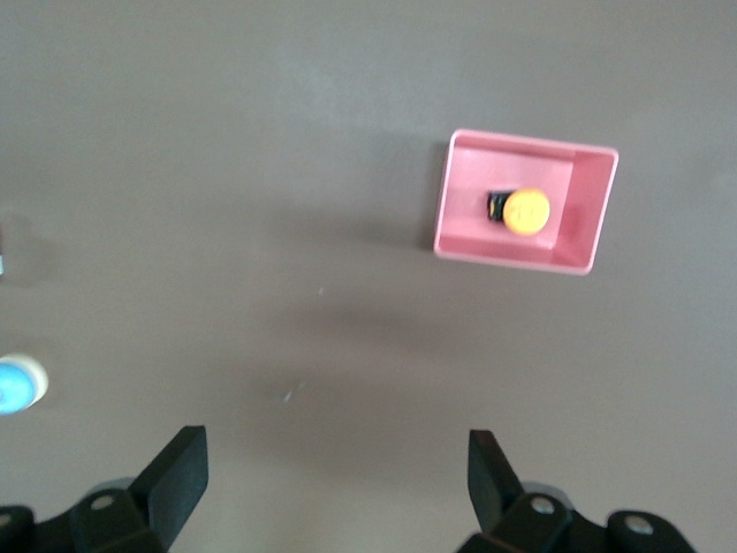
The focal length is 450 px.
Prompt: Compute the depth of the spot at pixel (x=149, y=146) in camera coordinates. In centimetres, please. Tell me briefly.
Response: Approximately 44.5 centimeters.

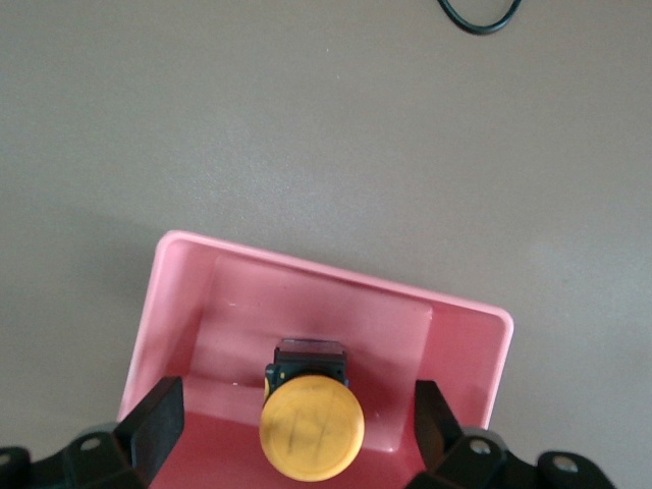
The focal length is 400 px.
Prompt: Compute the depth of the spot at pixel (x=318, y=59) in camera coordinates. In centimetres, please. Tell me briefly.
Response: Approximately 22.1 centimeters.

